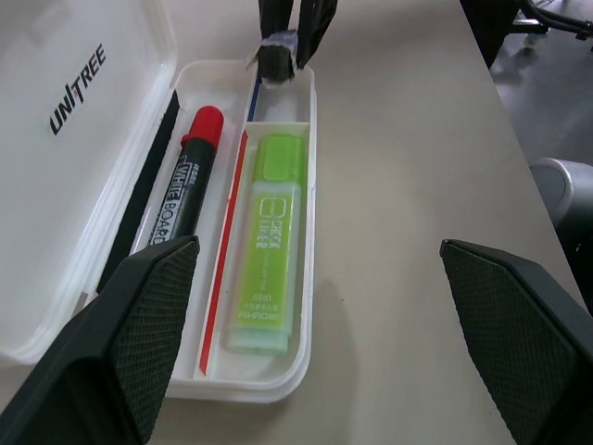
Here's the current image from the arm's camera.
Would a leftward swipe starting at the dark logo near (65, 108), as seen by the camera, head toward the red marker near (183, 198)?
No
If you stood behind the camera looking the way it points, which hand would be on the side of the dark logo near (65, 108): right or left?
Left
To grab the red marker near (183, 198), should the gripper move toward the left or right side of the image?
Left
